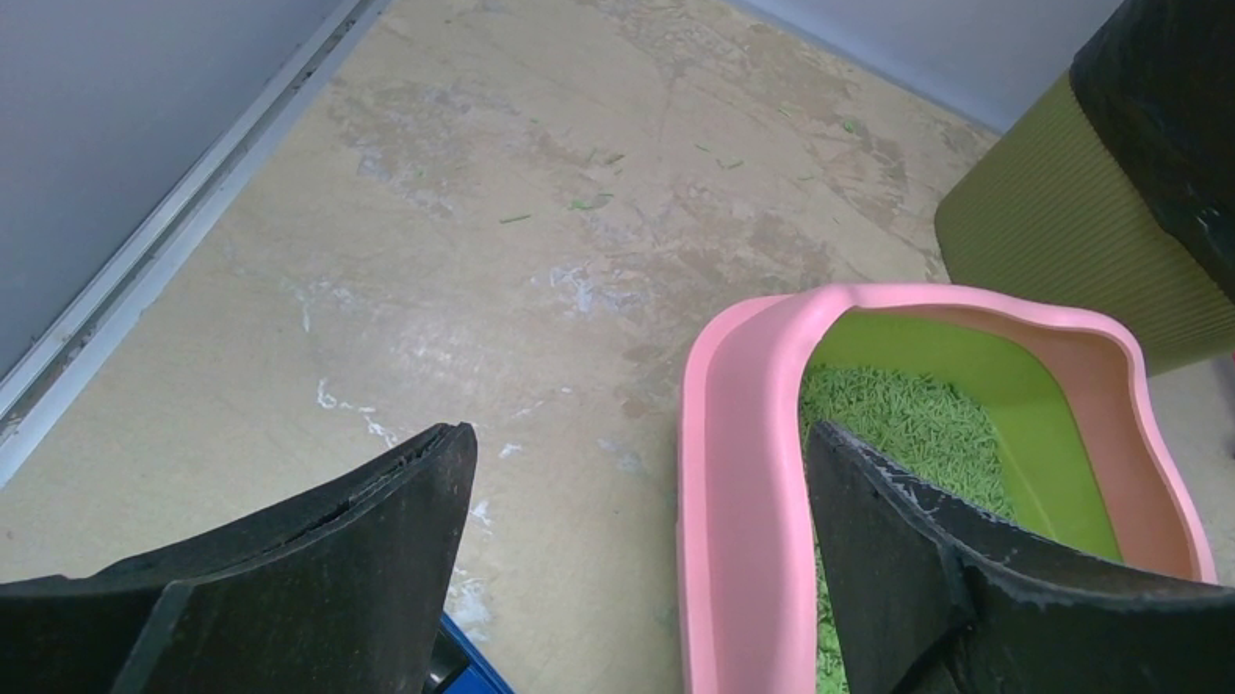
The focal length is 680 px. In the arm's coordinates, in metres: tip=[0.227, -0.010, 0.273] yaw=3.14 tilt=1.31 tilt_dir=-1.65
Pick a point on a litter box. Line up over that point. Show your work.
Litter box: at (1043, 361)
Spot straight below the gripper: (522, 574)
Gap right in the image ≈ 0.298 m
Gap up in the image ≈ 0.125 m
Image right, in the arm's axes = (cos(yaw), sin(yaw)) = (cos(3.14), sin(3.14)) = (-1.000, 0.002)
Image up, in the arm's axes = (-sin(yaw), cos(yaw)) = (-0.002, -1.000)
Move = gap right · image right + gap up · image up = 0.298 · (-1.000, 0.002) + 0.125 · (-0.002, -1.000) = (-0.298, -0.124) m
Goal = tip + move = (0.227, -0.010) + (-0.298, -0.124) = (-0.071, -0.134) m
Length of the move = √((-0.298)² + (-0.124)²) = 0.323 m
Already lined up (within 0.02 m)? 0.323 ≥ 0.02, so no
